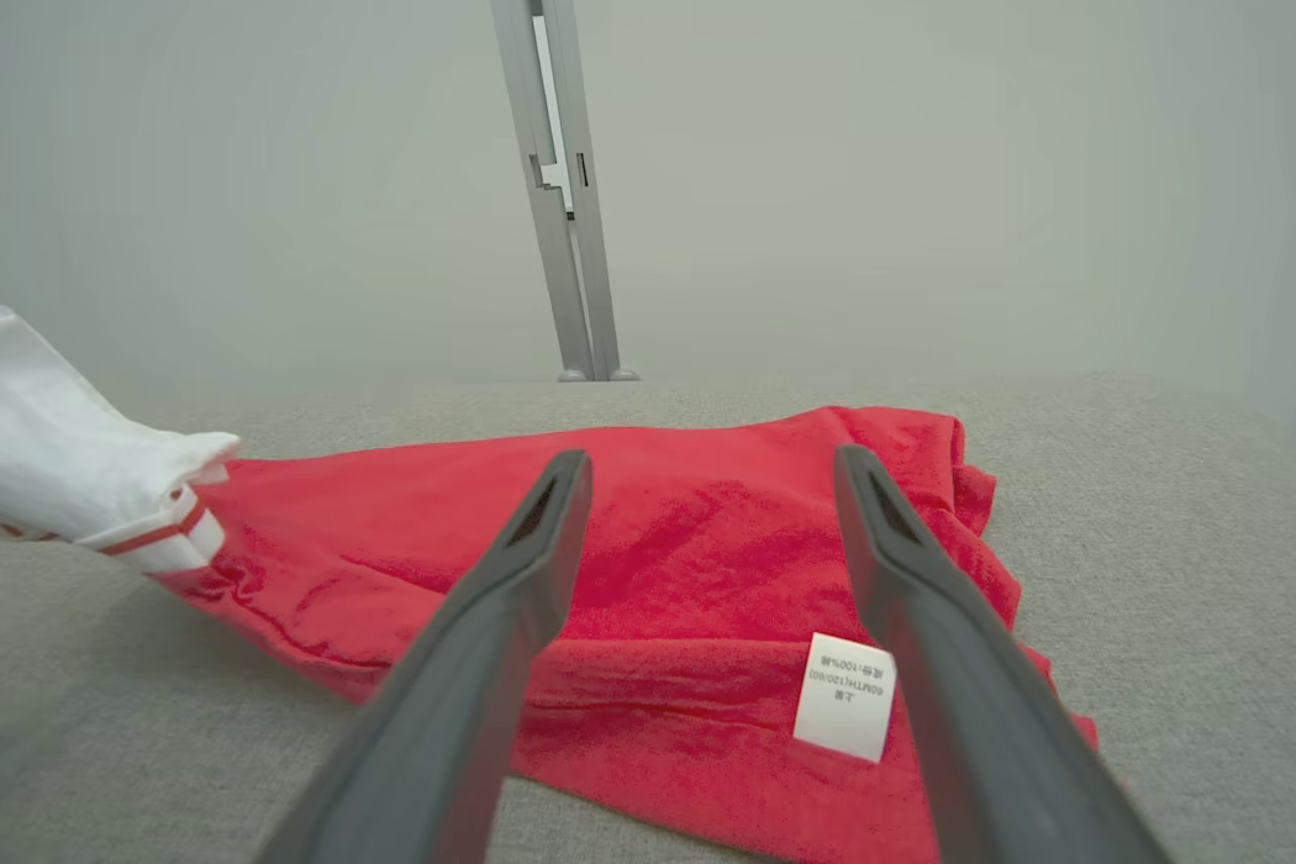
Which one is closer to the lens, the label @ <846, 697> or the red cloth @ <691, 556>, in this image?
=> the label
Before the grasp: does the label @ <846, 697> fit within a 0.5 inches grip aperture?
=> no
